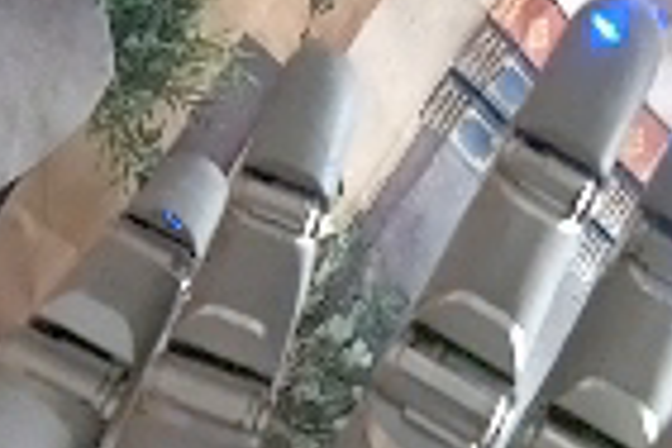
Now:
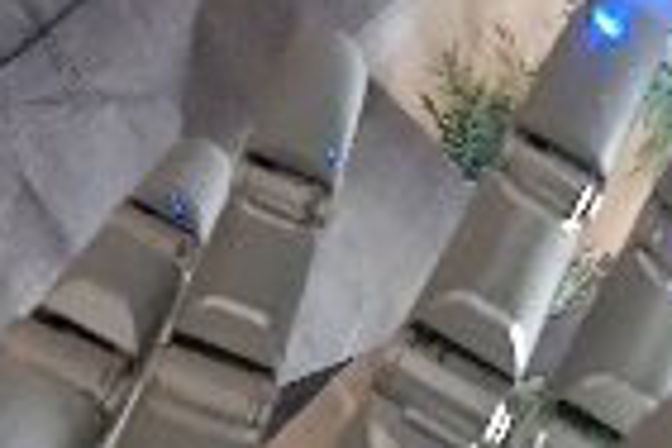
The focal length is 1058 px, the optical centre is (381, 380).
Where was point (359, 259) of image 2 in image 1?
[14, 80]
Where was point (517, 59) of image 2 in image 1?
out of view
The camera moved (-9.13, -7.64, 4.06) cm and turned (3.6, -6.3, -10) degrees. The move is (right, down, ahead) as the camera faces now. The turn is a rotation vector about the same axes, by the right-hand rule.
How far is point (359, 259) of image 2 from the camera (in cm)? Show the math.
Match in image 1: (14, 80)
Lens distortion: small, but non-square pixels can throw off triangulation
Depth by eye ≈ 49.6 cm
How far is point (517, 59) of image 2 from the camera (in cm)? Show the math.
Match in image 1: out of view, so can't triangulate
Depth by eye ≈ 48.4 cm
